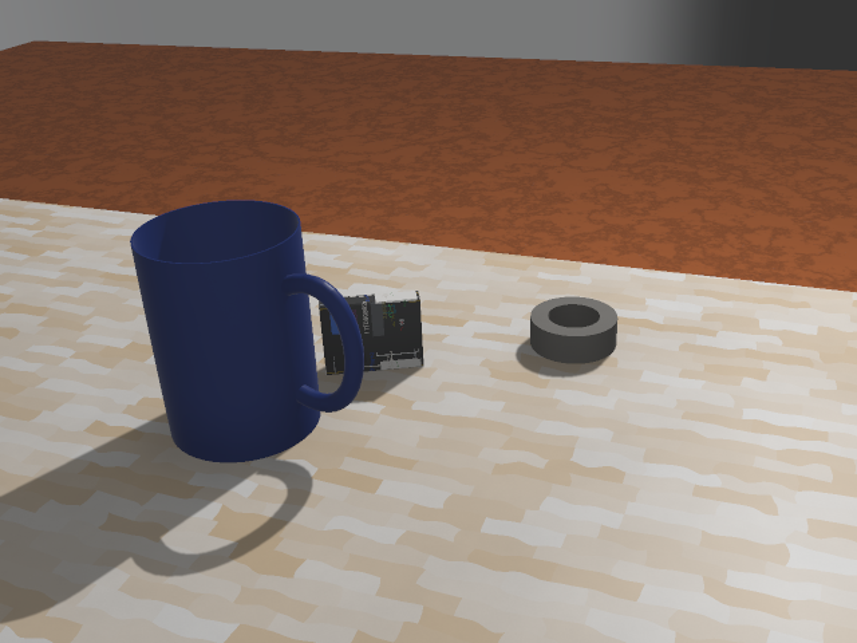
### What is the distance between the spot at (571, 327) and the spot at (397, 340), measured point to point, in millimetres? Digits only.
119

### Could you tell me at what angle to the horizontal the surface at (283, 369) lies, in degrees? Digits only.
90

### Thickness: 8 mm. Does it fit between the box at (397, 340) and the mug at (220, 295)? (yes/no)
Yes

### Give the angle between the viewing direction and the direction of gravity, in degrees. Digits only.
62

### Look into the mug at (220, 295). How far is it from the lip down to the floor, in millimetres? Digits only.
113

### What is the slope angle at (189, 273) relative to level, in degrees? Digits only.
90

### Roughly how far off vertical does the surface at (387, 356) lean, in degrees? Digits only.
0

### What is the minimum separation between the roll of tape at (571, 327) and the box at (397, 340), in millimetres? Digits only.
69

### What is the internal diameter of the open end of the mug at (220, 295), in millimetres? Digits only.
84

